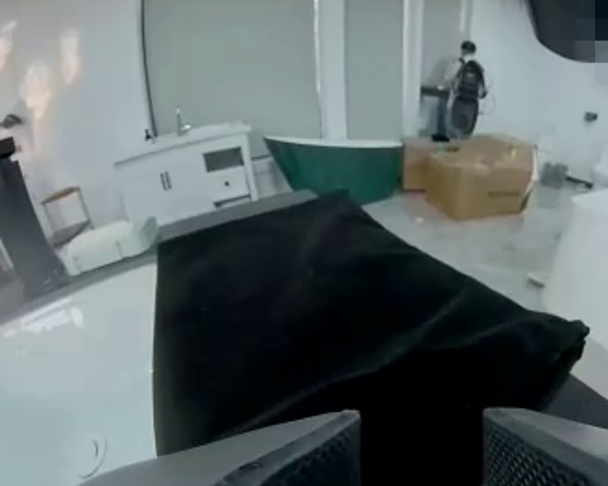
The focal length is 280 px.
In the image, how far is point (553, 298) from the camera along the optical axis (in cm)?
99.3

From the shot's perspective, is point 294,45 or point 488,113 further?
point 488,113

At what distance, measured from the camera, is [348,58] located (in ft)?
9.052

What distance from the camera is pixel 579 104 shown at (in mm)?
2431

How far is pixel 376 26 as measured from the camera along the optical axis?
8.785 ft

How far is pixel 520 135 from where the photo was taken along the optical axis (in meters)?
3.441

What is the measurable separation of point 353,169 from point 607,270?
2054mm

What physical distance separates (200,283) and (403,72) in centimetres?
357.4

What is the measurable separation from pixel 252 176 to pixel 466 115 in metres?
2.533

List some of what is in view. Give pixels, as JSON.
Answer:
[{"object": "black bag", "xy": [316, 342]}]

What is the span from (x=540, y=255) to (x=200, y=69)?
3.197 metres

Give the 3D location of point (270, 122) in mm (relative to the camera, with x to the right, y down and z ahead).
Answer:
(-371, -1176, 2847)

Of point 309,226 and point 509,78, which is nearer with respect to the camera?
point 309,226

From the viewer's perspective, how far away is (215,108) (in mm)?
2643

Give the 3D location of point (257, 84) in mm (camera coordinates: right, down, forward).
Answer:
(-511, -1489, 2670)

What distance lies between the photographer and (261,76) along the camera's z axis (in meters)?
2.654

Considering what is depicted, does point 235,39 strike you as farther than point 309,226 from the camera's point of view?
Yes

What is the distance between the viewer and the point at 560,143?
2795 millimetres
